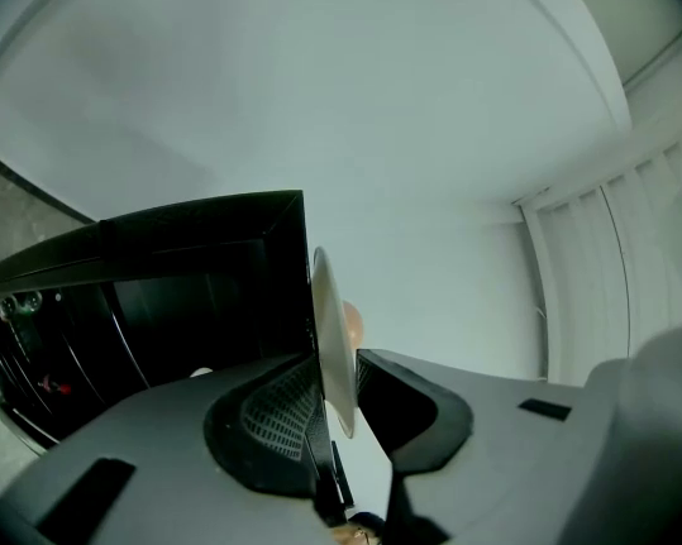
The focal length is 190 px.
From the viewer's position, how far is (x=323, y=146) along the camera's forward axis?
490 mm

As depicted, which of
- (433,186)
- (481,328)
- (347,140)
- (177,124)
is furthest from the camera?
(481,328)

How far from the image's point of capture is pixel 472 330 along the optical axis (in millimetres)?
957

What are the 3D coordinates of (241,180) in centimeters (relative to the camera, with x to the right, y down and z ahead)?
(-33.2, -30.3, 54.5)

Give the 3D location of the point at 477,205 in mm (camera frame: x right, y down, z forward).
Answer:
(880, -414, 1035)

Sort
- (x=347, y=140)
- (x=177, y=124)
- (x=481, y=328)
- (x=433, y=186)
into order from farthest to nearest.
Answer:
(x=481, y=328), (x=433, y=186), (x=347, y=140), (x=177, y=124)

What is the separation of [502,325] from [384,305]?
2.771 ft

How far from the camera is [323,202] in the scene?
816 millimetres

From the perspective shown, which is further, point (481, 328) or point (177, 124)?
point (481, 328)

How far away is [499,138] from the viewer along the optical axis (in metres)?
0.480

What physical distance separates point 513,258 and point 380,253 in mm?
1037

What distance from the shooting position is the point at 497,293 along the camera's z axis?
1.024 m

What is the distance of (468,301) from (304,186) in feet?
3.426

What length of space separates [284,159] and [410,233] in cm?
71.4

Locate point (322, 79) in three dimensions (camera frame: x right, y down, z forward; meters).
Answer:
(-0.037, -0.400, 0.283)

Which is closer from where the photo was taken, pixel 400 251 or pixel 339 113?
pixel 339 113

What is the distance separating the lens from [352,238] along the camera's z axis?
0.903 meters

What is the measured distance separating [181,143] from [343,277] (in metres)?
0.771

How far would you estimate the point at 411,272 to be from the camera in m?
0.939

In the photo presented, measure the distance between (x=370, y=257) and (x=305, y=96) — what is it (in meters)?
0.704

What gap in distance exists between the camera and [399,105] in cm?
37.1

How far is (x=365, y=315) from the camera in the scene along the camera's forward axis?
2.872 ft
